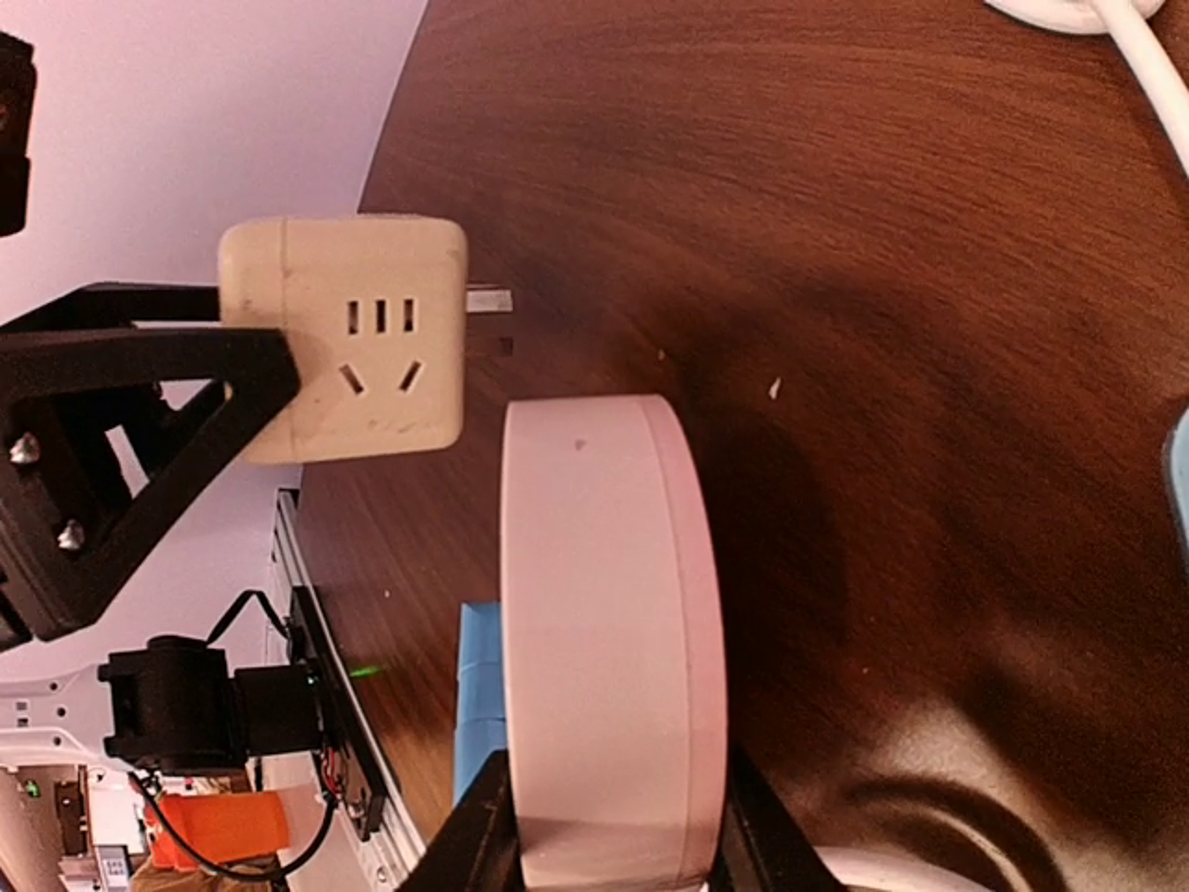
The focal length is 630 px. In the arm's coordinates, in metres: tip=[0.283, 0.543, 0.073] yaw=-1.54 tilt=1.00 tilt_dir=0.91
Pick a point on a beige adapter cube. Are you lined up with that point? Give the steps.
Beige adapter cube: at (365, 292)
Where the gripper would land if it went straight down: (804, 709)
Gap right in the image ≈ -0.050 m
Gap up in the image ≈ 0.093 m
Image right, in the arm's axes = (cos(yaw), sin(yaw)) = (cos(-1.54), sin(-1.54)) = (0.031, -1.000)
Image up, in the arm's axes = (-sin(yaw), cos(yaw)) = (1.000, 0.031)
Move = gap right * image right + gap up * image up = -0.050 * (0.031, -1.000) + 0.093 * (1.000, 0.031) = (0.091, 0.053) m
Target = tip + move = (0.283, 0.543) + (0.091, 0.053) = (0.374, 0.596) m
Length of the move = sqrt(0.091^2 + 0.053^2) = 0.105 m
Lined up (within 0.02 m)? 0.105 >= 0.02, so no
